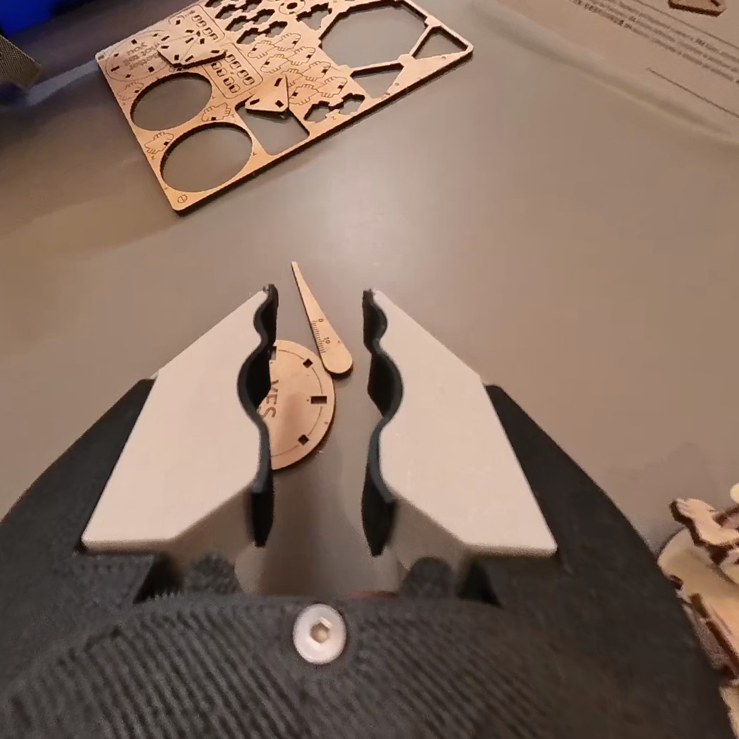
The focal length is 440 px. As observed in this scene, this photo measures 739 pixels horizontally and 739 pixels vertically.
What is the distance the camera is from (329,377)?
0.17m

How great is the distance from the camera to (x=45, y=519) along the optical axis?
0.205 feet

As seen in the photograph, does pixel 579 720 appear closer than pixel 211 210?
Yes

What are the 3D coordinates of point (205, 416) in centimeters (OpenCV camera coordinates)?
(-3.3, 0.9, 8.2)

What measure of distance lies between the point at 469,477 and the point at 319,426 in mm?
95

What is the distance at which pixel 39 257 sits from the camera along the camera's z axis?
0.690 ft

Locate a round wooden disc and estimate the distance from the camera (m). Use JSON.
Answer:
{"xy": [300, 408], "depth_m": 0.169}

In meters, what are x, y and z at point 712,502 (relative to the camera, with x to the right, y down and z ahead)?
(0.102, 0.039, 0.150)

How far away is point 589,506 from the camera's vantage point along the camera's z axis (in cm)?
7.5

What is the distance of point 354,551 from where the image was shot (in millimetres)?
152

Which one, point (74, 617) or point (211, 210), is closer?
point (74, 617)

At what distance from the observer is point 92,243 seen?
8.27 inches

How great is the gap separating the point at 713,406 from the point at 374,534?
0.451ft

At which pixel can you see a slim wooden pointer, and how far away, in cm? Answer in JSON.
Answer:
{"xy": [322, 329], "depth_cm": 17.9}

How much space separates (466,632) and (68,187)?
28.9cm

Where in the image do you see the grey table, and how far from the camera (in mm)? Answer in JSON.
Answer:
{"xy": [534, 262], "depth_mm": 185}

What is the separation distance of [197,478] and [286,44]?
11.28 inches

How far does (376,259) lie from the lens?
0.19m

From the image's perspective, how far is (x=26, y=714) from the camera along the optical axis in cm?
4.3

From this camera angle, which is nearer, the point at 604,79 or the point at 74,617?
the point at 74,617
